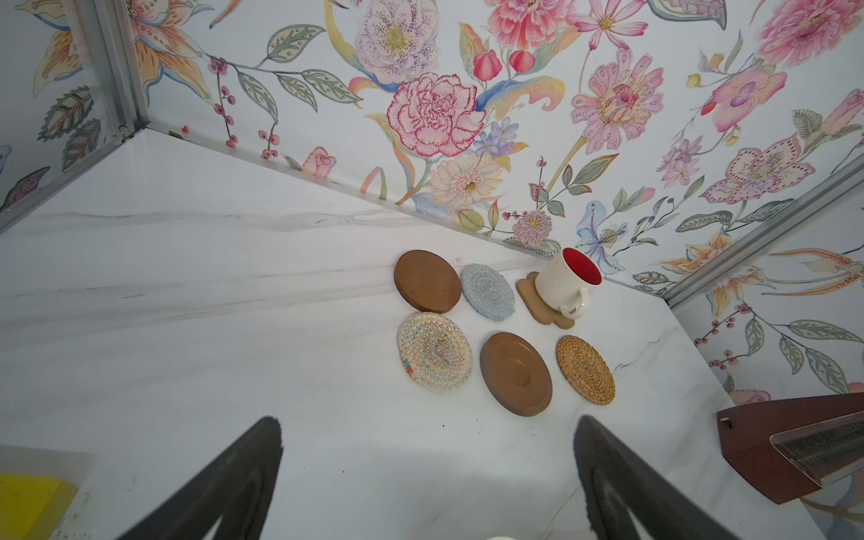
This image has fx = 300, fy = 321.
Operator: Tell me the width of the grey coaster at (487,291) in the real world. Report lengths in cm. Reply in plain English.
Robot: About 10.4 cm.
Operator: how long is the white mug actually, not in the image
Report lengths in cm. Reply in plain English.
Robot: It's 10.9 cm long.
